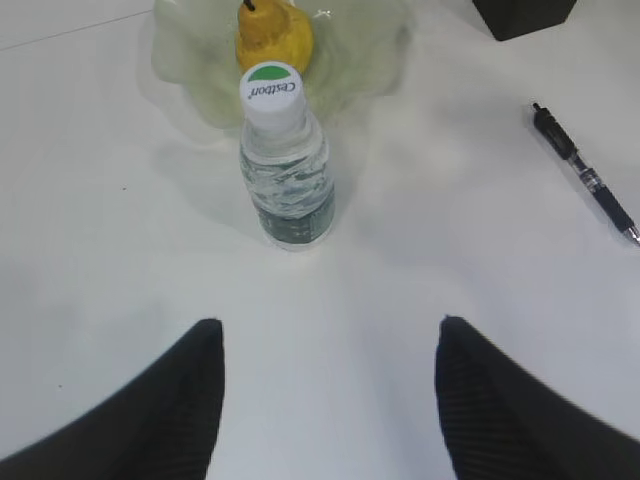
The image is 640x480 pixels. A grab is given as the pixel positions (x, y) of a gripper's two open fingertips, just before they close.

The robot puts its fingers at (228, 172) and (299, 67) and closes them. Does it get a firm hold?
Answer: Yes

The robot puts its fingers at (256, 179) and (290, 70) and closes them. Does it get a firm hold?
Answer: Yes

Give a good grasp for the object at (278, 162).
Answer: [[226, 144], [333, 123]]

